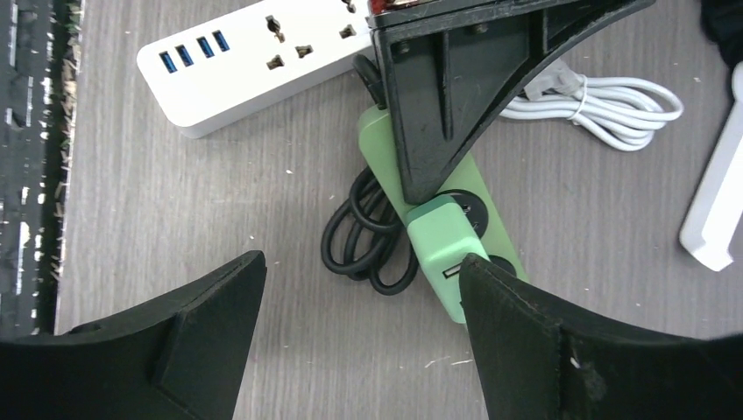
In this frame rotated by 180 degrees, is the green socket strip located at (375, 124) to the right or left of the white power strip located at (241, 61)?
Left

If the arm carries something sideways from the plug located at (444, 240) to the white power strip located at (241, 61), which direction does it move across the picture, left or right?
Left

